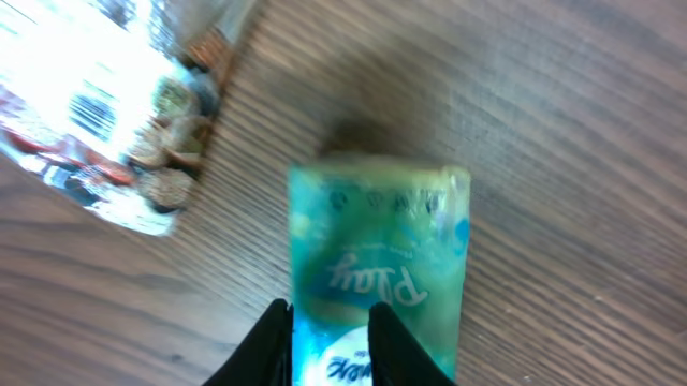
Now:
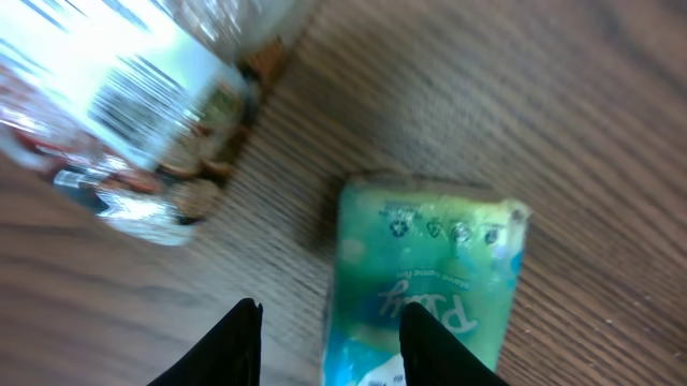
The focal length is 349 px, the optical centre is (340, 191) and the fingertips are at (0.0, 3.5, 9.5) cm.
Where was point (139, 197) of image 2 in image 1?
[118, 189]
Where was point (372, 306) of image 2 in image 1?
[323, 280]
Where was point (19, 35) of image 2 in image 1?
out of view
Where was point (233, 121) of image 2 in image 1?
[190, 113]
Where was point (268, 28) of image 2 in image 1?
[203, 19]
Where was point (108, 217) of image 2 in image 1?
[97, 209]
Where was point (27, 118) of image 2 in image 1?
[20, 124]
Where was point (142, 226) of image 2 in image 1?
[126, 216]
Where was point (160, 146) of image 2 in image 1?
[124, 139]
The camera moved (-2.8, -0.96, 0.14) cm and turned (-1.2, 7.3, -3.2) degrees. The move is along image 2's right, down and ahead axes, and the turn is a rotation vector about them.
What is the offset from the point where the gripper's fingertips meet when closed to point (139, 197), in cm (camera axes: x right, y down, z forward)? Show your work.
Match in image 1: (118, 189)
Lens distortion: small
Without the rotation = (118, 189) rotated by (1.2, -7.3, 3.2) degrees = (50, 166)
Disparity in x = 50 - 139 = -89 px
Pixels from centre = 50 - 340 = -290 px
Depth = (focal length * move right - pixels from centre * move ahead) / disparity = (349 * (-2.8) - (-290) * 0.14) / (-89) = (-977.2 - (-40.6)) / (-89) = -936.6 / (-89) = 10.5 cm
Right of the camera = (x - centre x) * depth / focal length = (139 - 340) * 10.5 / 349 = -6.0 cm
Down from the camera = (y - centre y) * depth / focal length = (197 - 191) * 10.5 / 349 = 0.2 cm
Offset = (right, down, depth) - fingertips = (-6.0, 0.2, 10.5) - (0.0, 3.5, 9.5) = (-6.0, -3.3, 1.0) cm
Between the fingers? no
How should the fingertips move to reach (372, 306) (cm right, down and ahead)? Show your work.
Match in image 1: (323, 280)
Lens distortion: small
Without the rotation = (323, 280) rotated by (1.2, -7.3, 3.2) degrees = (273, 271)
Disparity in x = 273 - 372 = -99 px
Pixels from centre = 273 - 340 = -67 px
Depth = (focal length * move right - pixels from centre * move ahead) / disparity = (349 * (-2.8) - (-67) * 0.14) / (-99) = (-977.2 - (-9.38)) / (-99) = -967.82 / (-99) = 9.8 cm
Right of the camera = (x - centre x) * depth / focal length = (372 - 340) * 9.8 / 349 = 0.9 cm
Down from the camera = (y - centre y) * depth / focal length = (306 - 191) * 9.8 / 349 = 3.2 cm
Offset = (right, down, depth) - fingertips = (0.9, 3.2, 9.8) - (0.0, 3.5, 9.5) = (0.9, -0.3, 0.3) cm
Between the fingers? yes
